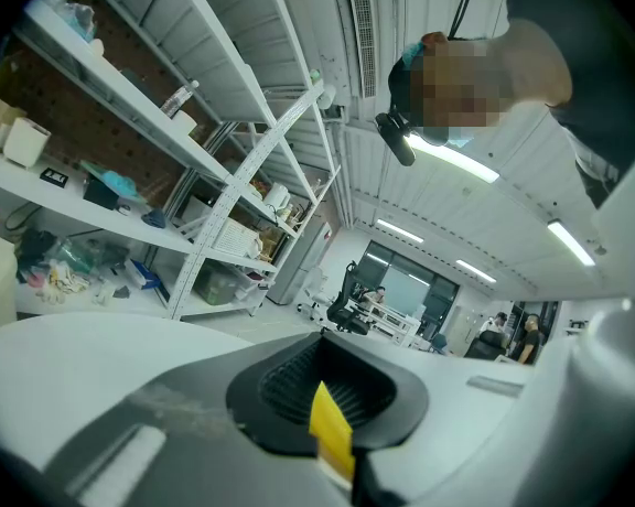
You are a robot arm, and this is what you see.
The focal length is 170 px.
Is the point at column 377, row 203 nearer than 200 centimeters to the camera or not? No.
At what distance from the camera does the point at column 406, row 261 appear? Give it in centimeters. From the viewpoint of this photo, the point at column 406, row 261 is 477.3 centimeters away.
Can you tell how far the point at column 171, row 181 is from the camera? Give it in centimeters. The estimated depth of the point at column 171, row 181 from the camera is 91.7 centimeters.
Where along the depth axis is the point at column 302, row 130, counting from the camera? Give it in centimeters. The point at column 302, row 130 appears at a camera distance of 130.7 centimeters.
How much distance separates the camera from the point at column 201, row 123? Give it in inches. From the viewpoint of this photo, the point at column 201, row 123 is 34.7 inches away.
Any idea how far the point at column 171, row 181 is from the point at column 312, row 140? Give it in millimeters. The actual distance between the point at column 171, row 181 and the point at column 312, row 140 is close to 1250 millimeters.
